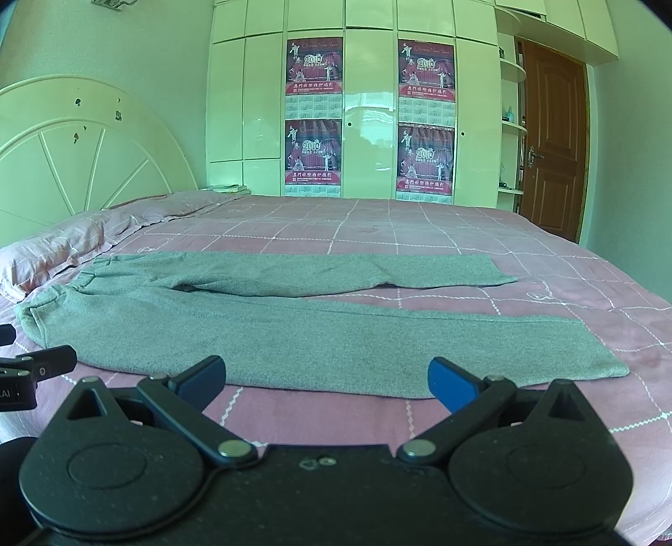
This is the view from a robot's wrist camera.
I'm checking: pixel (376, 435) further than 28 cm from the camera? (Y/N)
N
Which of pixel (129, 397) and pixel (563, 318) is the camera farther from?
pixel (563, 318)
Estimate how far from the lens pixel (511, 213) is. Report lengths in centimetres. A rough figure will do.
131 cm
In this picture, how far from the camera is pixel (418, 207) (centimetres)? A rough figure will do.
134 cm
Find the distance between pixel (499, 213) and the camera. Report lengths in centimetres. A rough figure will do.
128 cm
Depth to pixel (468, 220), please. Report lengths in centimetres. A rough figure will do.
109 cm
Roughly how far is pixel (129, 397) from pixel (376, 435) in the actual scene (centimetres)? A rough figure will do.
19 cm
